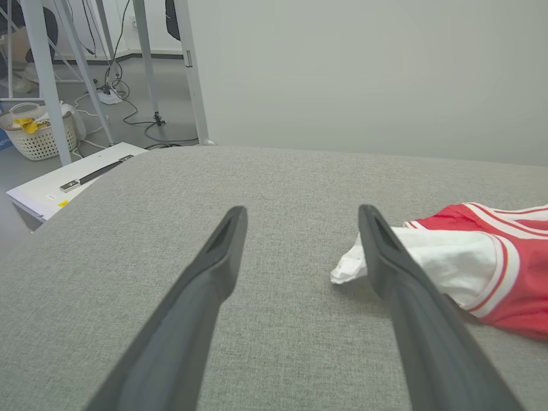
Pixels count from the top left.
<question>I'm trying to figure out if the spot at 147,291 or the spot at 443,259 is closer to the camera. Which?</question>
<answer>spot at 443,259</answer>
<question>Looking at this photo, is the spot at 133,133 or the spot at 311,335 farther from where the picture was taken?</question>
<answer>spot at 133,133</answer>
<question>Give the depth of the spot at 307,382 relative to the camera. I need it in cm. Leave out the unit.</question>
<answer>16.8</answer>
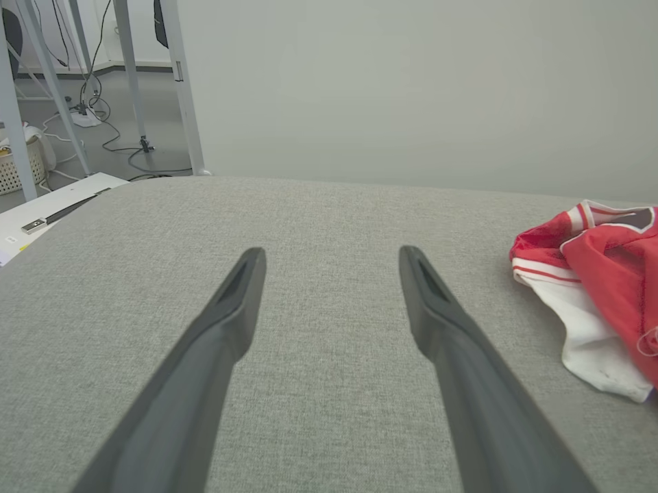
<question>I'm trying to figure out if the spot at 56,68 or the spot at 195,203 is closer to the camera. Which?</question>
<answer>spot at 195,203</answer>
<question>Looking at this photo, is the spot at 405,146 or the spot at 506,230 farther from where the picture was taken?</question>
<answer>spot at 405,146</answer>
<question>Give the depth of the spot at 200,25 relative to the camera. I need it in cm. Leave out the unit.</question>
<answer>51.1</answer>
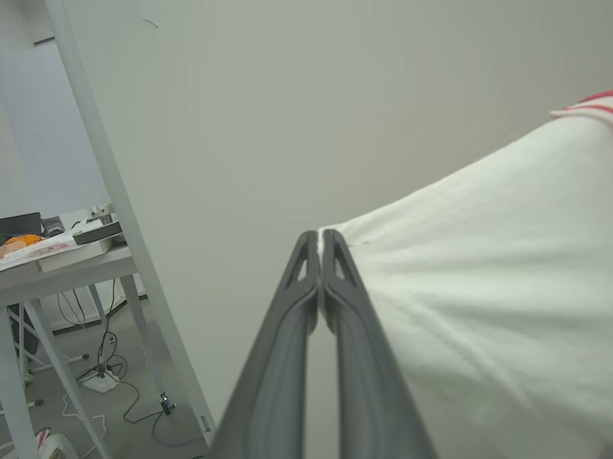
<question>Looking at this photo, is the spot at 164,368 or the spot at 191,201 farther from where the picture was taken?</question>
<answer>spot at 164,368</answer>
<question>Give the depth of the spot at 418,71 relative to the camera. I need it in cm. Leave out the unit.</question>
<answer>37.3</answer>
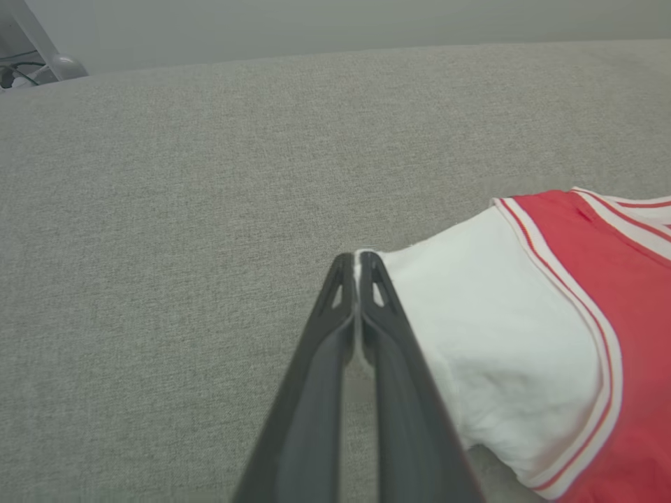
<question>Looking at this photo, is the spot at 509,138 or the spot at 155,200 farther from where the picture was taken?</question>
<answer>spot at 509,138</answer>
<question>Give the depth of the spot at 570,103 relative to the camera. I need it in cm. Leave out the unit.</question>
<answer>27.4</answer>
